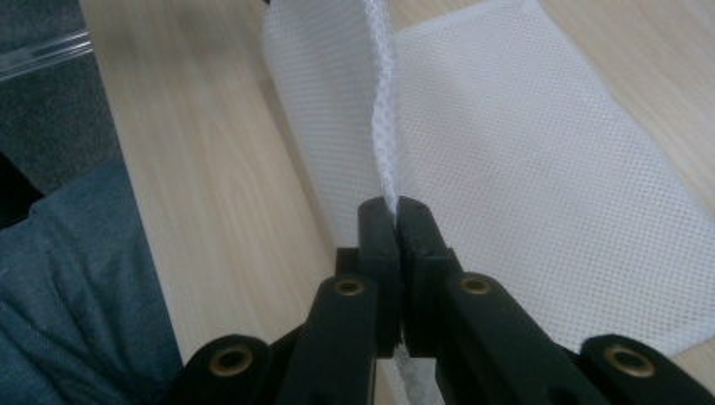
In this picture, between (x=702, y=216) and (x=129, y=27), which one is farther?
(x=129, y=27)

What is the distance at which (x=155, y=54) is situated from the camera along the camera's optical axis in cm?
29.5

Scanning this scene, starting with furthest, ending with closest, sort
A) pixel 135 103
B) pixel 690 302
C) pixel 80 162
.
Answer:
pixel 80 162, pixel 135 103, pixel 690 302

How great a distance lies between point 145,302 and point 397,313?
0.880 ft

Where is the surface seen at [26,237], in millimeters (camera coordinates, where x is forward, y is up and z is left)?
(284, -27, 258)

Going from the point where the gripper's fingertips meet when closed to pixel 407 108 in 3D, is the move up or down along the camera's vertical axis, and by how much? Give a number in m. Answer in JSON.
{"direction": "up", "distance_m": 0.077}

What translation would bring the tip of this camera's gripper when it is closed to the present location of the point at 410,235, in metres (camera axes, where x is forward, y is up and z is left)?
(-0.026, -0.001, -0.004)

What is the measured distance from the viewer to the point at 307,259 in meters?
0.238

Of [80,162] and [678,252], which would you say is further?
[80,162]

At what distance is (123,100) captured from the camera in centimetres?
27.9

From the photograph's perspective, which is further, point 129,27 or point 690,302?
point 129,27

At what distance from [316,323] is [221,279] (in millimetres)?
192

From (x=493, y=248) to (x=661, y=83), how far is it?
0.664 ft

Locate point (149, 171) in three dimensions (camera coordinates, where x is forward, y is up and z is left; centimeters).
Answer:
(25.9, 2.2, 14.8)

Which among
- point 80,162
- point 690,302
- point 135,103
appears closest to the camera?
point 690,302

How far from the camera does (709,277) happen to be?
9.21 inches

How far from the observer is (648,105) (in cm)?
28.0

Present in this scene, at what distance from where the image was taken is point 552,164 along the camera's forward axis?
0.857 ft

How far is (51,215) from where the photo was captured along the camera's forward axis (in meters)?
0.289

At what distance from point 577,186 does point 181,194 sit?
0.905ft

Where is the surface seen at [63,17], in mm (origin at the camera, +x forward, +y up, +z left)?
(1179, 597, 951)

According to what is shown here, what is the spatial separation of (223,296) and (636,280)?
0.263m

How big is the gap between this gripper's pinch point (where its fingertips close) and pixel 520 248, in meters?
0.161

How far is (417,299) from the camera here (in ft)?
0.258

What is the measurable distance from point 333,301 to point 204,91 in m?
0.265

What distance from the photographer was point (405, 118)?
0.901ft

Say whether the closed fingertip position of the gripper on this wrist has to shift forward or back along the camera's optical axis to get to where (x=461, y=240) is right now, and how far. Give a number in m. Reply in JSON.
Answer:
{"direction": "forward", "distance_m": 0.128}
